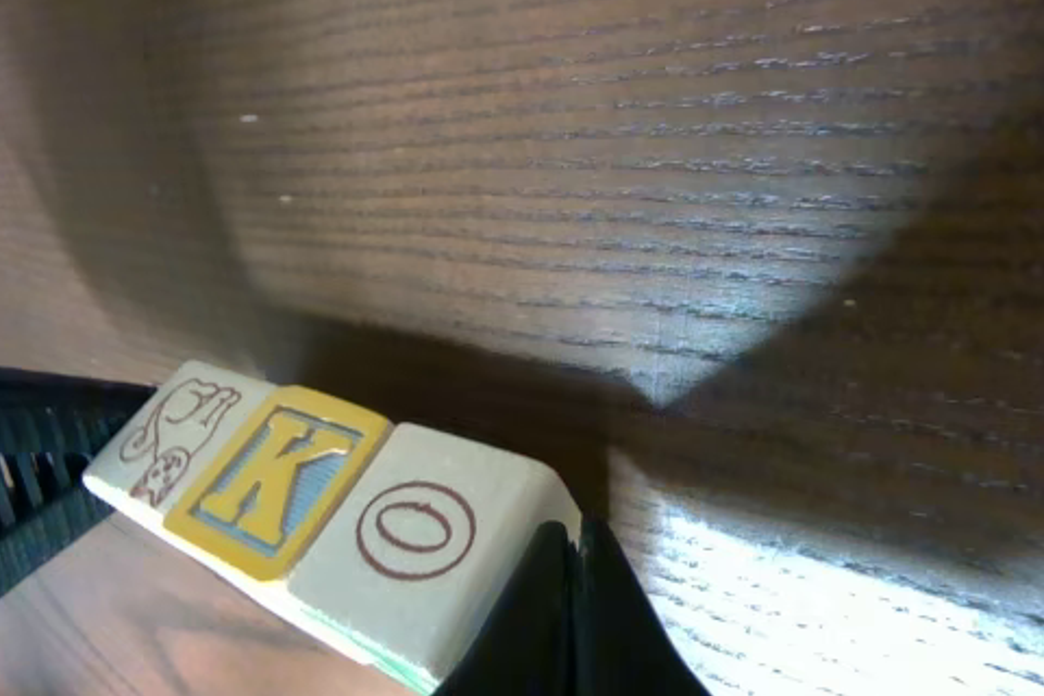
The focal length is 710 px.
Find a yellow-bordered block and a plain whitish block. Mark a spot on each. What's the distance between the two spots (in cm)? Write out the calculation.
Yellow-bordered block: pixel (259, 503), depth ~ 10.4 cm
Plain whitish block: pixel (399, 575), depth ~ 9.1 cm
Offset in the image plane ~ 2.4 cm
Depth offset = 10.4 - 9.1 = 1.3 cm
Total distance = sqrt(offset in the image plane**2 + depth offset**2) = sqrt(2.4**2 + 1.3**2) = 2.7 cm
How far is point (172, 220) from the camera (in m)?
0.171
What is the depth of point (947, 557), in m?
0.084
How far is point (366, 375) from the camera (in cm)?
14.1
